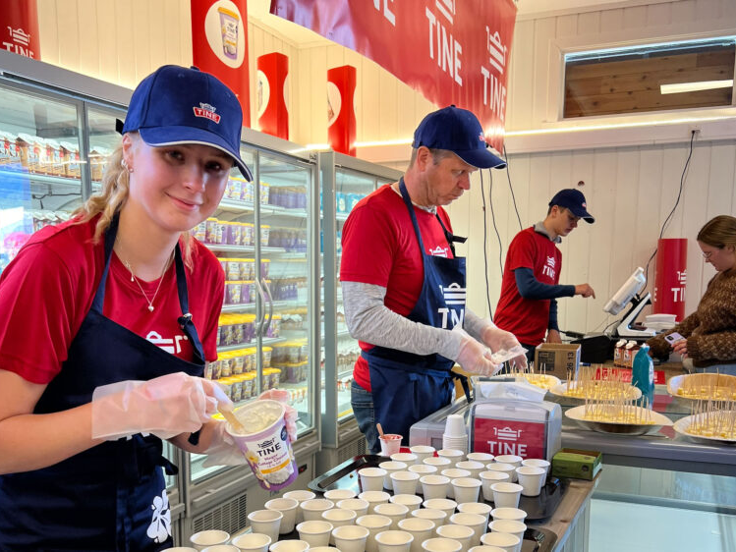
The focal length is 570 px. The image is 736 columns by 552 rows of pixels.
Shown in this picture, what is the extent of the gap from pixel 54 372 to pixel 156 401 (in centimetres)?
20

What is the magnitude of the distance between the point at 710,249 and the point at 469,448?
2486 millimetres

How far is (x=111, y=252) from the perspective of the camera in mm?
1197

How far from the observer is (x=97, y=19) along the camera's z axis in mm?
3758

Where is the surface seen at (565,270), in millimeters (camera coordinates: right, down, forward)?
(1822, -50, 5266)

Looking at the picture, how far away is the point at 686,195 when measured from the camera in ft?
16.0

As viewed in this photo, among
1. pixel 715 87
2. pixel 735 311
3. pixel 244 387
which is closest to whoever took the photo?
pixel 735 311

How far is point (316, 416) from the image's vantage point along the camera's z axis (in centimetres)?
438

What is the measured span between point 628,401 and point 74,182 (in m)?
2.59

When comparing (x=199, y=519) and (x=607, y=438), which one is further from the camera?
(x=199, y=519)

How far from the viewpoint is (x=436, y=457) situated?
1.59 m

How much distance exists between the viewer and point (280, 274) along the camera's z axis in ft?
14.5

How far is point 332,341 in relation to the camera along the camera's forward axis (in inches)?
172

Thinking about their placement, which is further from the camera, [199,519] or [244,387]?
[244,387]

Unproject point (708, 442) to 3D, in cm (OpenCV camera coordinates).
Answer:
(105, 51, 176)

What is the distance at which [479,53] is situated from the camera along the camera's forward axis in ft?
9.80

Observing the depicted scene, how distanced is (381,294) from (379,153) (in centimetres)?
396

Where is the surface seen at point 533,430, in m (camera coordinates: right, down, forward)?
(0.47, 0.44, 1.62)

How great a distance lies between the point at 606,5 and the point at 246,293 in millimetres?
3961

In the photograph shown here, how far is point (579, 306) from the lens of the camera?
205 inches

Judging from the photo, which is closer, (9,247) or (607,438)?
(607,438)

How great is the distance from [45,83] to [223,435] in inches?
71.1

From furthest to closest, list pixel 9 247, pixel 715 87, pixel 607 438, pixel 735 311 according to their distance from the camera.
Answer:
pixel 715 87 > pixel 735 311 > pixel 9 247 > pixel 607 438
